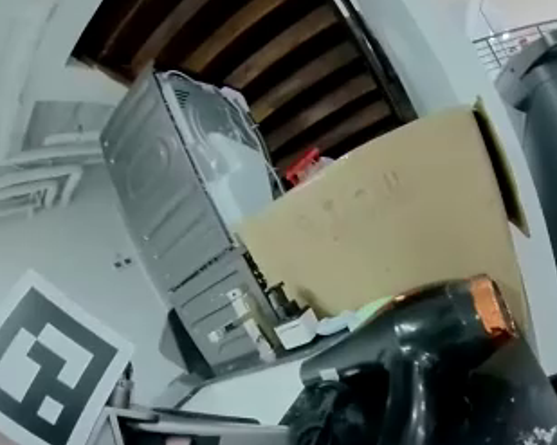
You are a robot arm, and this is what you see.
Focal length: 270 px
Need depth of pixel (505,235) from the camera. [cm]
37.2cm.

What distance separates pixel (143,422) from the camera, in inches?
4.7in.

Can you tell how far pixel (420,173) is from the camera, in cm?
42.0cm.

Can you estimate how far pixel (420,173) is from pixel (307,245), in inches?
9.9in.

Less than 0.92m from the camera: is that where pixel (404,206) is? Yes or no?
Yes.

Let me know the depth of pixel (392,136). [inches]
16.9in.

